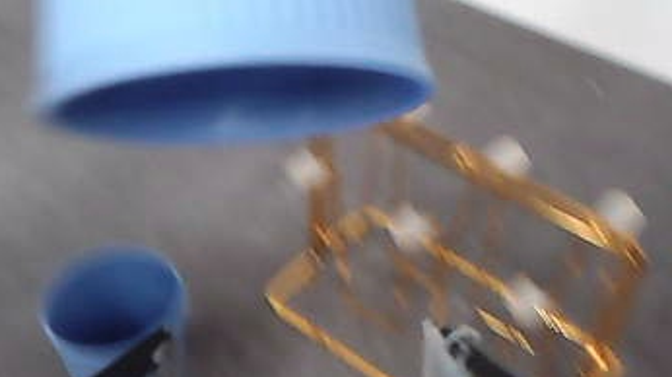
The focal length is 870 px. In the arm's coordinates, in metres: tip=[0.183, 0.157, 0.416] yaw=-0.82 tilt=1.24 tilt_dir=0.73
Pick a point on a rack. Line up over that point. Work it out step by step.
Rack: at (410, 226)
Going straight down, the gripper lands: below the picture
Gap right in the picture: about 0.070 m
Gap up in the picture: about 0.293 m
Picture right, in the arm's axes = (cos(yaw), sin(yaw)) = (cos(-0.82), sin(-0.82)) = (0.682, -0.731)
Picture up, in the arm's axes = (-sin(yaw), cos(yaw)) = (0.731, 0.682)
Move = gap right * picture right + gap up * picture up = 0.070 * (0.682, -0.731) + 0.293 * (0.731, 0.682) = (0.262, 0.149) m
Target = tip + move = (0.183, 0.157) + (0.262, 0.149) = (0.445, 0.306) m
Length of the move = sqrt(0.262^2 + 0.149^2) = 0.301 m
Lined up before moving (within 0.02 m)? 0.301 >= 0.02, so no
